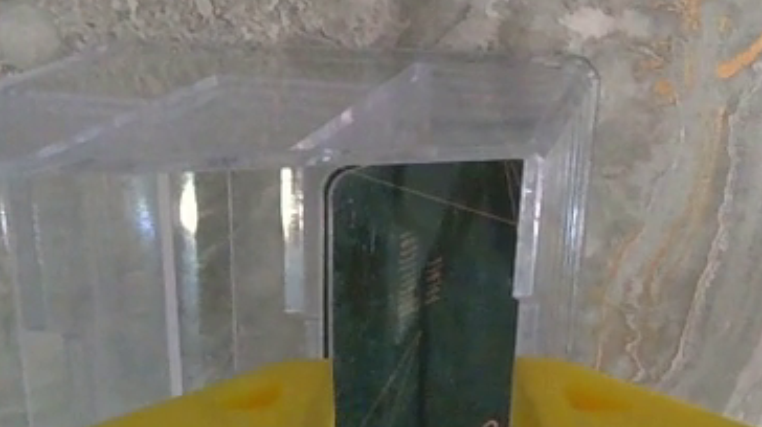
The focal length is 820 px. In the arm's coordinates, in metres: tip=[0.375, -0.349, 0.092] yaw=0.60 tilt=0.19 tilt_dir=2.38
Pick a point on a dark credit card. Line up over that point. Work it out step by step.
Dark credit card: pixel (421, 329)
Spot straight below the gripper: (430, 262)
Gap right in the image ≈ -0.002 m
Gap up in the image ≈ -0.012 m
Image right, in the arm's axes = (cos(yaw), sin(yaw)) = (cos(0.60), sin(0.60)) = (0.825, 0.565)
Image up, in the arm's axes = (-sin(yaw), cos(yaw)) = (-0.565, 0.825)
Move = gap right · image right + gap up · image up = -0.002 · (0.825, 0.565) + (-0.012) · (-0.565, 0.825) = (0.005, -0.011) m
Goal = tip + move = (0.375, -0.349) + (0.005, -0.011) = (0.380, -0.360) m
Length of the move = √(0.005² + (-0.011)²) = 0.012 m
Lined up to begin with (within 0.02 m)? 0.012 < 0.02, so yes
